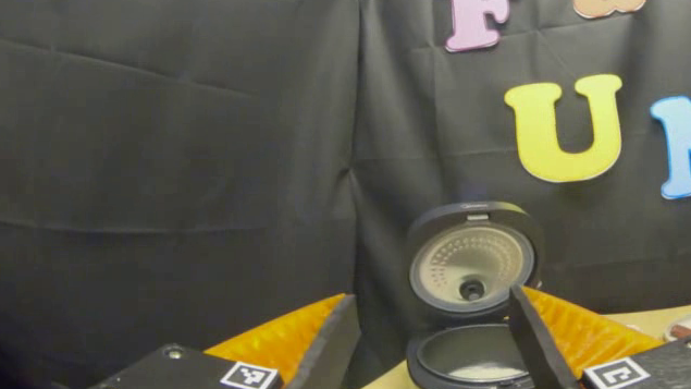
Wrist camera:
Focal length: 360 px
[request] Let me know the depth of the spot at column 208, row 265.
[reply] 85.0 centimeters
[request] Let me know the depth of the spot at column 275, row 184.
[reply] 102.4 centimeters
[request] Let me know the depth of the spot at column 648, row 123.
[reply] 67.3 centimeters
[request] Let me know the depth of the spot at column 290, row 362.
[reply] 10.9 centimeters
[request] Let me know the depth of the spot at column 670, row 221.
[reply] 64.9 centimeters
[request] Let me know the depth of the spot at column 258, row 206.
[reply] 97.4 centimeters
